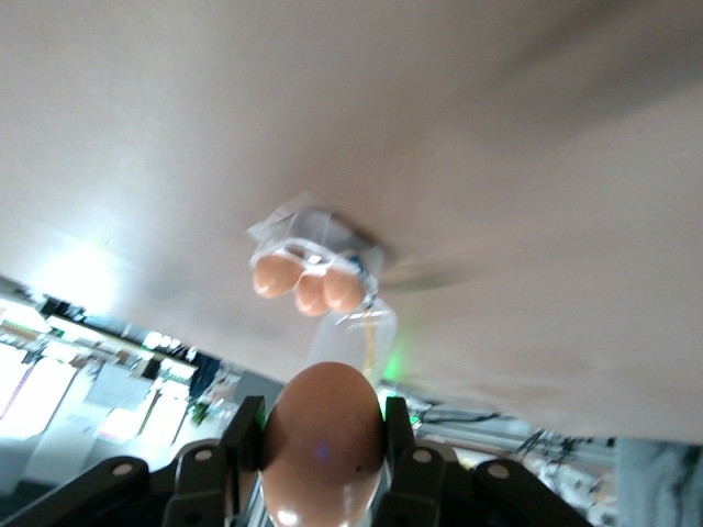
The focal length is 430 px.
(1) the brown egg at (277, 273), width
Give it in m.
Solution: Approximately 0.038 m.
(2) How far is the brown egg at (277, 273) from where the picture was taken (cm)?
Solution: Approximately 37.2 cm.
